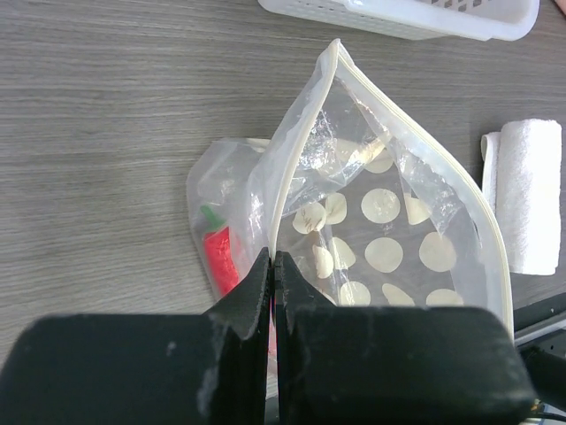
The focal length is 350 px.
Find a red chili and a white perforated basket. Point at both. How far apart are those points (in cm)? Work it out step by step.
Red chili: at (217, 223), depth: about 28.1 cm
White perforated basket: at (413, 19), depth: about 24.2 cm
Offset in the image plane: about 20.5 cm
Depth offset = 28.1 - 24.2 = 3.9 cm
Straight-line distance = sqrt(offset in the image plane^2 + depth offset^2) = sqrt(20.5^2 + 3.9^2) = 20.9 cm
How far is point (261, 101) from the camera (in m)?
0.31
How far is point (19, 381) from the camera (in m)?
0.03
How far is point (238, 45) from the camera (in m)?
0.30
